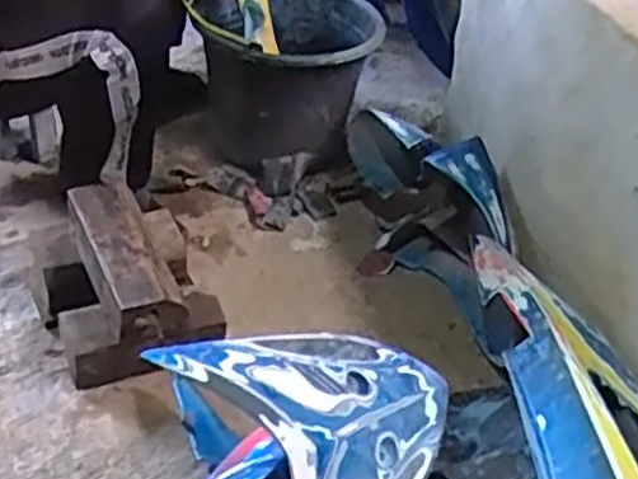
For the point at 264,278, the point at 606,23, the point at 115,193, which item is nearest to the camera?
the point at 606,23

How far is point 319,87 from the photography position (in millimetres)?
1394

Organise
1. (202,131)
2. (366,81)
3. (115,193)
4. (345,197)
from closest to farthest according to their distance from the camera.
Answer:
(115,193) < (345,197) < (202,131) < (366,81)

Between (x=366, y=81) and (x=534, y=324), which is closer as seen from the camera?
(x=534, y=324)

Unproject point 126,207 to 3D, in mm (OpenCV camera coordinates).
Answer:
(-261, -43, 1166)

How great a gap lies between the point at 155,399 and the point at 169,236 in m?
0.269

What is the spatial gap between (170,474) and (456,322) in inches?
19.00

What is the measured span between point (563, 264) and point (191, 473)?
0.539 meters

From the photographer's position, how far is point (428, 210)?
1.411 metres

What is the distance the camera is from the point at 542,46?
1.194 metres

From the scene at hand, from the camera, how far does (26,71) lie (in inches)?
45.28

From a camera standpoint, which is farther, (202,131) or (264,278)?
(202,131)

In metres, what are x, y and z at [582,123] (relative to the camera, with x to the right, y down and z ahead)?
(0.335, -0.147, 1.107)

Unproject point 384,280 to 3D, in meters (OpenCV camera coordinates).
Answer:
(0.101, 0.063, 1.339)

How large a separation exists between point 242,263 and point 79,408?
0.364 m

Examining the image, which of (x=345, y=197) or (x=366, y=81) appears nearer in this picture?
(x=345, y=197)

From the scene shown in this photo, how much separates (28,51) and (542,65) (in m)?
0.692

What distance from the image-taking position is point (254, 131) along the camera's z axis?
1.436 m

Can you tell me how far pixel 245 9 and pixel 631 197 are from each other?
71.9cm

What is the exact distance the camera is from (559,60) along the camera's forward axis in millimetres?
1154

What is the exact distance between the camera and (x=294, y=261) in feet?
4.458

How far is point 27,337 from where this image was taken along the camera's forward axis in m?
1.174

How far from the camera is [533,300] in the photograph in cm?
106.5
